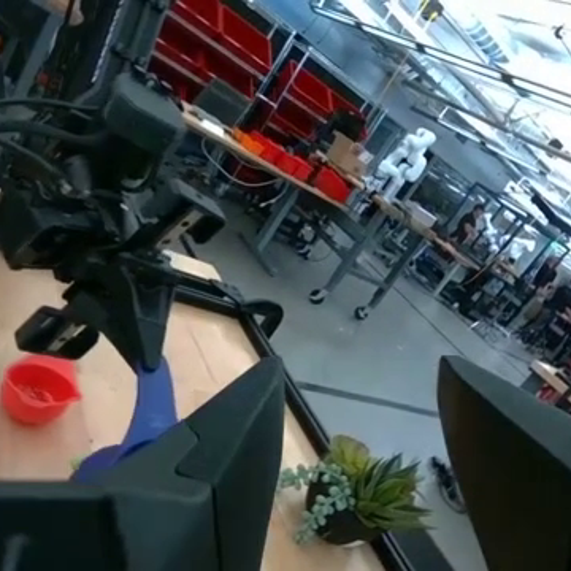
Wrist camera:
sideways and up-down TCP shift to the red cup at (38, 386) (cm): left by 25.1 / down by 18.4
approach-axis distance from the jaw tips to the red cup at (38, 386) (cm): 29.5
